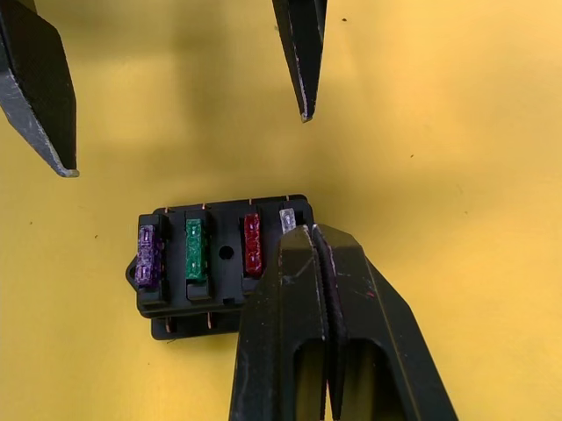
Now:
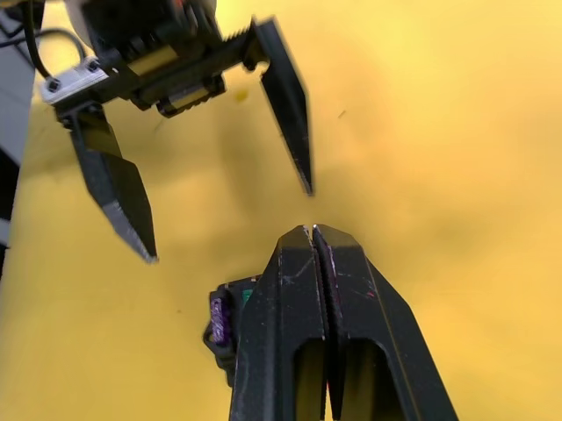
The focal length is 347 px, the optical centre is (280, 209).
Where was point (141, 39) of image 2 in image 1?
out of view
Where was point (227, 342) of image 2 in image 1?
[156, 285]
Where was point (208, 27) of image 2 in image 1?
out of view
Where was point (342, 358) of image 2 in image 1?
on the gripper
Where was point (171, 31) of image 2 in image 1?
out of view
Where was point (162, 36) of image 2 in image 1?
out of view
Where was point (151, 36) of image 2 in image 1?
out of view
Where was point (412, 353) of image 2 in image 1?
on the gripper
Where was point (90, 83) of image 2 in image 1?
out of view
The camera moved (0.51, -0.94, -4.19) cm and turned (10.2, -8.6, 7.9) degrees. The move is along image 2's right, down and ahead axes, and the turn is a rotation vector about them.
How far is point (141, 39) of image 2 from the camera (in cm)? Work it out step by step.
In image 1: out of view, so can't triangulate
Depth by eye ≈ 13.2 cm
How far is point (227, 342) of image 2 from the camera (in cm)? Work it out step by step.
In image 1: (156, 285)
Lens distortion: small
With the camera's turn undone = (156, 285) rotated by (-10.2, 8.6, -7.9) degrees = (222, 362)
Shift in y = 362 - 342 = 20 px
Pixels from centre = 362 - 209 = 153 px
Depth = (focal length × move down - pixels from centre × move ahead) / shift = (347 × (-0.94) - 153 × (-4.19)) / 20 = (-326.18 - (-641.07)) / 20 = 314.89 / 20 = 15.7 cm
